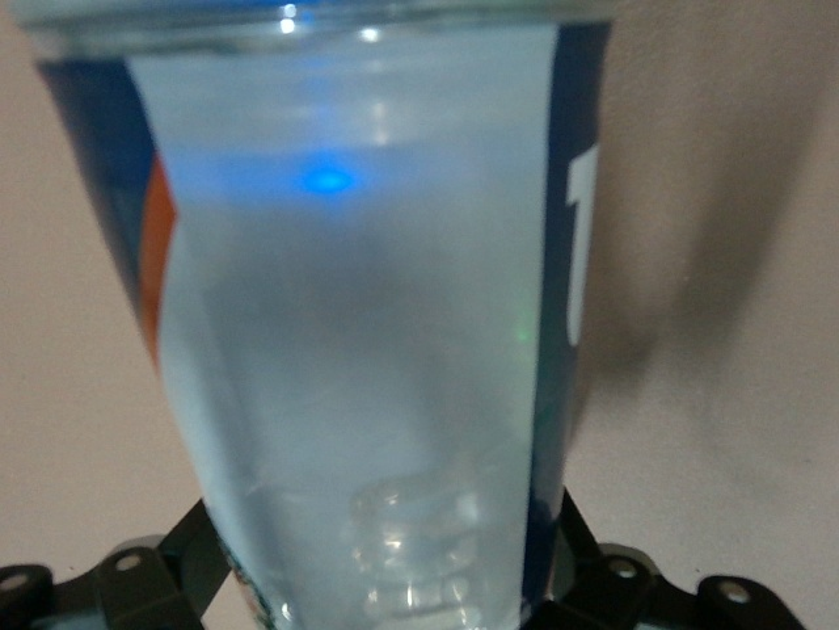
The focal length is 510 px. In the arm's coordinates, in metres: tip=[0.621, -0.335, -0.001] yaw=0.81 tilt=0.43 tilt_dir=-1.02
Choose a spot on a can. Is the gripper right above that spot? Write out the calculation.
Can: pixel (367, 341)
Going straight down, the gripper lands at: (395, 495)
Offset right in the image ≈ 0.002 m
Offset up in the image ≈ 0.076 m
Image right, in the arm's axes = (cos(yaw), sin(yaw)) = (cos(0.81), sin(0.81)) = (0.689, 0.724)
Image up, in the arm's axes = (-sin(yaw), cos(yaw)) = (-0.724, 0.689)
Move = offset right × image right + offset up × image up = 0.002 × (0.689, 0.724) + 0.076 × (-0.724, 0.689) = (-0.054, 0.054) m
New position = tip + move = (0.621, -0.335) + (-0.054, 0.054) = (0.567, -0.281) m
Length of the move = √((-0.054)² + 0.054²) = 0.076 m
Lined up (within 0.02 m)? 0.076 ≥ 0.02, so no
